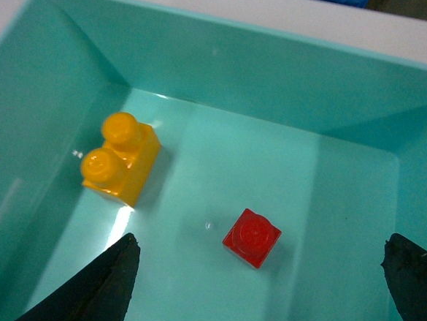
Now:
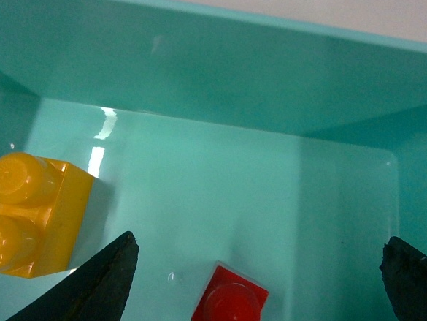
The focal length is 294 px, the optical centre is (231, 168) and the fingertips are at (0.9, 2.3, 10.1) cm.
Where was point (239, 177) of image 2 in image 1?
[268, 158]
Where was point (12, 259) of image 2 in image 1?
[108, 181]
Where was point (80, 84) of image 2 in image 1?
[159, 78]
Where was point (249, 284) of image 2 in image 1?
[268, 221]
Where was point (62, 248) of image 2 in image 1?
[135, 188]
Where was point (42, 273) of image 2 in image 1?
[122, 199]
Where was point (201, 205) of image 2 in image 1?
[236, 175]
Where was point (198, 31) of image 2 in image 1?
[244, 45]
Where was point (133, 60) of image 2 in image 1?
[201, 62]
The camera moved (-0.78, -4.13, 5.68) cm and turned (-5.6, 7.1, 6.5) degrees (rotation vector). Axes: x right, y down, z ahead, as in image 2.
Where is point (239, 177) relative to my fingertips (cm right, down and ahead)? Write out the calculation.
Same point in image 1: (268, 158)
Lens distortion: small
Corrected for the turn = (268, 158) rotated by (5.6, -7.1, -6.5) degrees = (229, 127)
Shift in y = 127 - 177 = -50 px
Pixels from centre = 127 - 168 = -41 px
Depth = (focal length * move down - pixels from centre * move ahead) / shift = (294 * (-4.13) - (-41) * 5.68) / (-50) = (-1214.22 - (-232.88)) / (-50) = -981.34 / (-50) = 19.6 cm
Right of the camera = (x - centre x) * depth / focal length = (239 - 231) * 19.6 / 294 = 0.5 cm
Down from the camera = (y - centre y) * depth / focal length = (177 - 168) * 19.6 / 294 = 0.6 cm
From the fingertips = (right, down, depth) - fingertips = (0.5, 0.6, 19.6) - (0.9, 2.3, 10.1) = (-0.4, -1.7, 9.5) cm
Between the fingers? no
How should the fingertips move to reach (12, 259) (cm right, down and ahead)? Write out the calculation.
Same point in image 1: (108, 181)
Lens distortion: small
Corrected for the turn = (108, 181) rotated by (5.6, -7.1, -6.5) degrees = (64, 169)
Shift in y = 169 - 259 = -90 px
Pixels from centre = 169 - 168 = 1 px
Depth = (focal length * move down - pixels from centre * move ahead) / shift = (294 * (-4.13) - 1 * 5.68) / (-90) = (-1214.22 - 5.68) / (-90) = -1219.9 / (-90) = 13.6 cm
Right of the camera = (x - centre x) * depth / focal length = (12 - 231) * 13.6 / 294 = -10.1 cm
Down from the camera = (y - centre y) * depth / focal length = (259 - 168) * 13.6 / 294 = 4.2 cm
From the fingertips = (right, down, depth) - fingertips = (-10.1, 4.2, 13.6) - (0.9, 2.3, 10.1) = (-11.0, 1.9, 3.5) cm
Between the fingers? no
